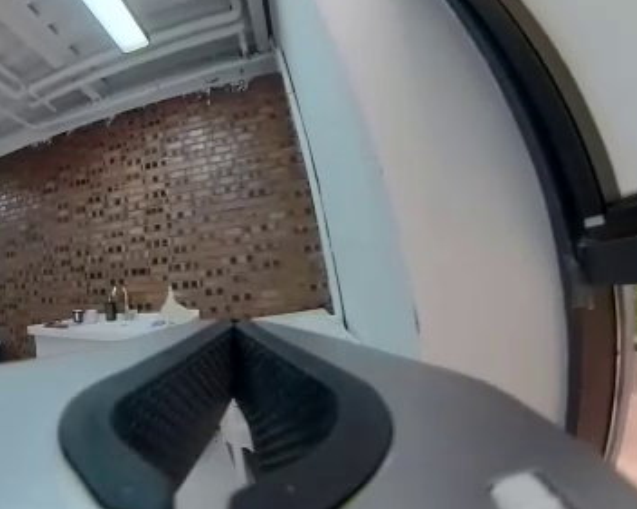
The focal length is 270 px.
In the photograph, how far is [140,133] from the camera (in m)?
1.66

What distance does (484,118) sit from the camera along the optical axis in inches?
16.37

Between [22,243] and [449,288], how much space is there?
292.7cm

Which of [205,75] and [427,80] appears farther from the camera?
[205,75]

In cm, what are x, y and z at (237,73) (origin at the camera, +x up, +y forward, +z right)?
(139.5, 174.2, -56.8)

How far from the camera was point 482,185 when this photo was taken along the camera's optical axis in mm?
409

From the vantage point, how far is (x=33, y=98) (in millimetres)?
1217

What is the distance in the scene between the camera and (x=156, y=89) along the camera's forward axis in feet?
5.06

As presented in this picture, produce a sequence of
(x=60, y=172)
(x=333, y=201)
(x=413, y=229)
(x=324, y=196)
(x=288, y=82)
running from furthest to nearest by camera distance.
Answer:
(x=60, y=172) > (x=288, y=82) > (x=324, y=196) > (x=333, y=201) > (x=413, y=229)

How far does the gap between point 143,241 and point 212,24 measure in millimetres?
1604

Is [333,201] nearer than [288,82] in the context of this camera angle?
Yes

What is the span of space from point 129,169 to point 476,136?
2116 mm

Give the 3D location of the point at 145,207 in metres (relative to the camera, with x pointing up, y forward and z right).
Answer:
(0.291, 1.653, -1.209)

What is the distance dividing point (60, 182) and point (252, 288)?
1.88 m

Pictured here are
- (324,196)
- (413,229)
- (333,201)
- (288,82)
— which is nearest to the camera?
(413,229)

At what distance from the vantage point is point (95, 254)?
5.274ft

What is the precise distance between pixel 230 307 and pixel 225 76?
67.79 inches

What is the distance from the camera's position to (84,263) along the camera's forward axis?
159.7cm

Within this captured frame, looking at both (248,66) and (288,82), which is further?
(248,66)

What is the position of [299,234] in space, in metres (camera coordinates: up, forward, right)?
(0.123, 1.745, -0.116)

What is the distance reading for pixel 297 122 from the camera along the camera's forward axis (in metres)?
1.39

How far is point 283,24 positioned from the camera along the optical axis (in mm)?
1075

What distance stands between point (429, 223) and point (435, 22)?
1.303 ft
